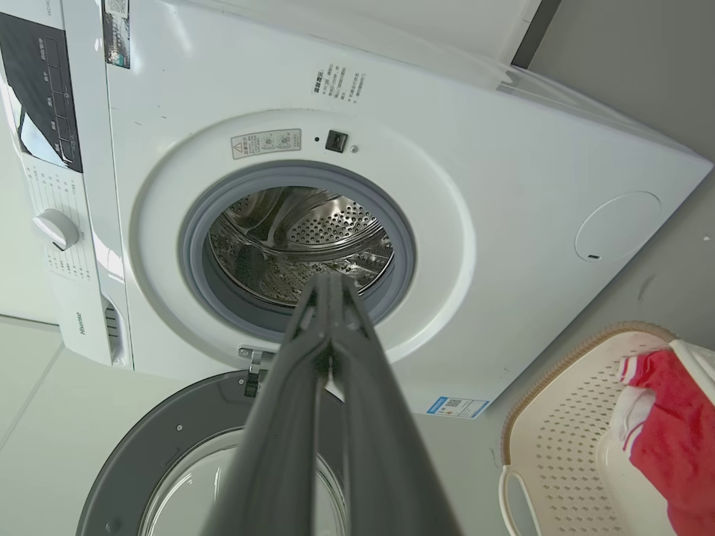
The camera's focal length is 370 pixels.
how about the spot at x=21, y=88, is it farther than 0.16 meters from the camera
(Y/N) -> Y
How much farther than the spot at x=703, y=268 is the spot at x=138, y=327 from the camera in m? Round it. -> 0.07 meters
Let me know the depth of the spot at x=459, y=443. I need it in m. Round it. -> 0.91 meters
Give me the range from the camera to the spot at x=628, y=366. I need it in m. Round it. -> 0.45 meters
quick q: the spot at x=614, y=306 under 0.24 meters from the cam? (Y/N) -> N
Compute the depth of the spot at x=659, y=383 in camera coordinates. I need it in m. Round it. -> 0.43 meters
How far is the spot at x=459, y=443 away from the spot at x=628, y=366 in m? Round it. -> 0.56 meters
